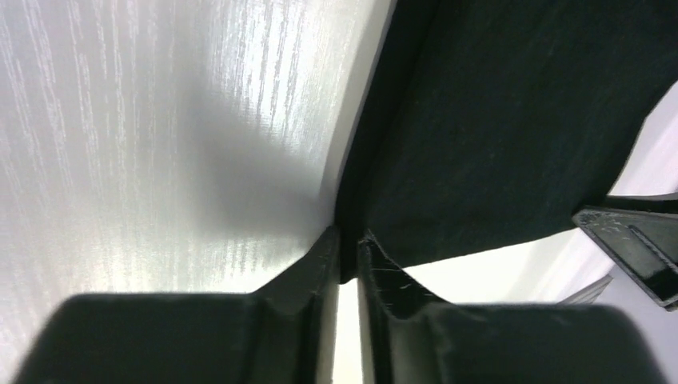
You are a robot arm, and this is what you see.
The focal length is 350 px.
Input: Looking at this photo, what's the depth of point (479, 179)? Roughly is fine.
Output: The depth is 18cm.
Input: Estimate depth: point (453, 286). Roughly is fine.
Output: It's roughly 25cm from the lens.
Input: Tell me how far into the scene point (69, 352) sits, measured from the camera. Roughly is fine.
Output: It's 3cm away.
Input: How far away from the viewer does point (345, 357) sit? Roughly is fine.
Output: 21cm.
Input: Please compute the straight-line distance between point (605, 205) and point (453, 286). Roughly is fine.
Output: About 14cm.
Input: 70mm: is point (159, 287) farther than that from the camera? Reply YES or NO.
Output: YES
